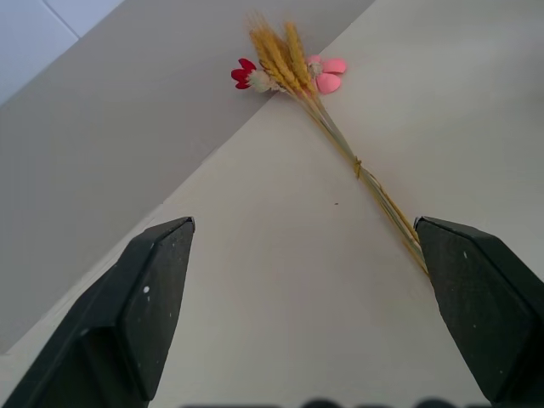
Query: How far does point [233, 127] lie from the point of view of this shot?
Result: The camera is 30.4 centimetres from point [233, 127].
Query: Tell me the distance between the camera and point [455, 238].
Result: It's about 8.2 centimetres away.
Query: Which one is less deep in the scene, point [340, 86] or point [458, 274]?
Result: The closer one is point [458, 274].
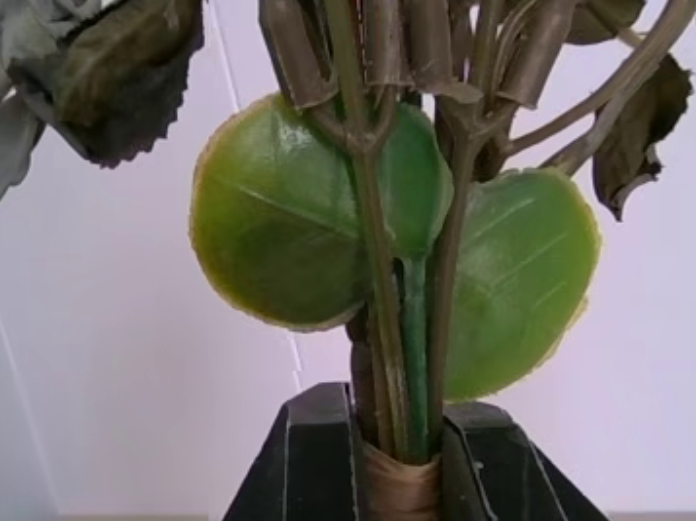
Query: How far does point [250, 166] lie from the point of view of this shot?
Result: The camera is 8.5 centimetres from point [250, 166].
Query: Tell me the distance between the camera and point [476, 149].
Result: It's about 8.7 centimetres away.
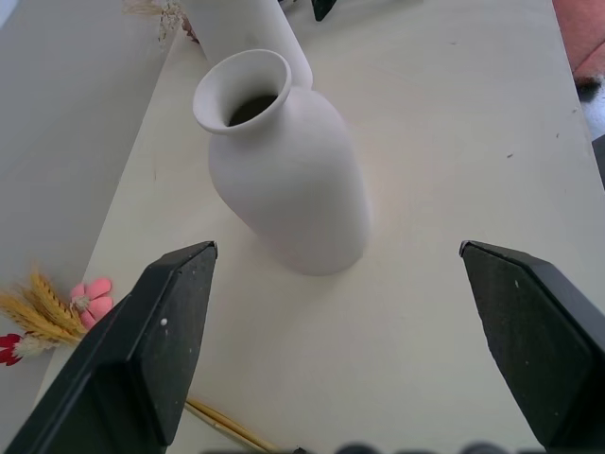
Query: How far does point [264, 113] lie from the point of view of this shot?
Result: The camera is 15.7 centimetres from point [264, 113].
Query: Tell me the distance between the camera and point [182, 375].
Result: It's about 7.6 centimetres away.
